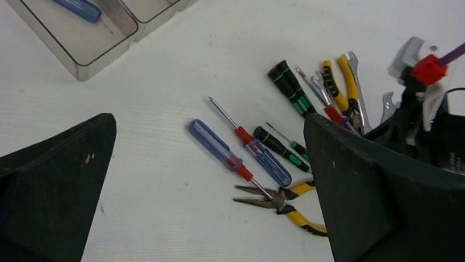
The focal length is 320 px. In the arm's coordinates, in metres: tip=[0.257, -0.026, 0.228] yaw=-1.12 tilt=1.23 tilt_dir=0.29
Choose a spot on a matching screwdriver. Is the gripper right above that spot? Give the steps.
Matching screwdriver: at (265, 159)
Where the gripper would land: (132, 158)
Gap right in the image ≈ 0.165 m
Gap up in the image ≈ 0.001 m
Image right, in the arm's axes = (cos(yaw), sin(yaw)) = (cos(-1.12), sin(-1.12)) = (0.436, -0.900)
Image up, in the arm's axes = (-sin(yaw), cos(yaw)) = (0.900, 0.436)
Move = gap right × image right + gap up × image up = 0.165 × (0.436, -0.900) + 0.001 × (0.900, 0.436) = (0.073, -0.148) m
New position = tip + move = (0.257, -0.026) + (0.073, -0.148) = (0.330, -0.174) m
Length of the move = √(0.073² + (-0.148)²) = 0.165 m
Lined up (within 0.02 m)? 0.165 ≥ 0.02, so no
